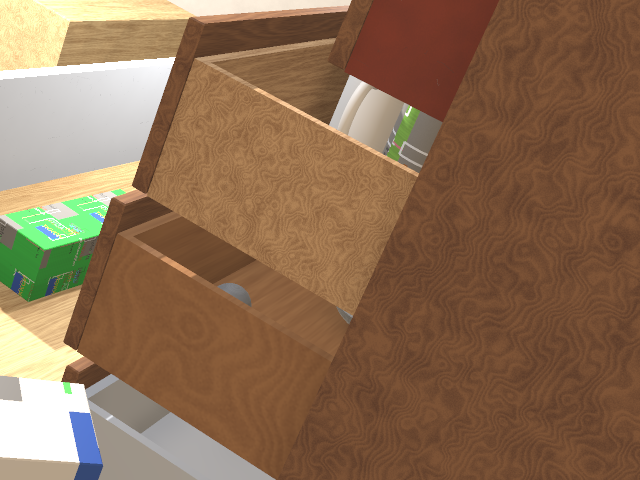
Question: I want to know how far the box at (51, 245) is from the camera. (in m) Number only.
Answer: 1.048

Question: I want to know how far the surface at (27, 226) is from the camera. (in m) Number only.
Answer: 1.063

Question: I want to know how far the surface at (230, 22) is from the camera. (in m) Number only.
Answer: 0.676

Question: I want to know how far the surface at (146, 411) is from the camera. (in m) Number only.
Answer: 0.901

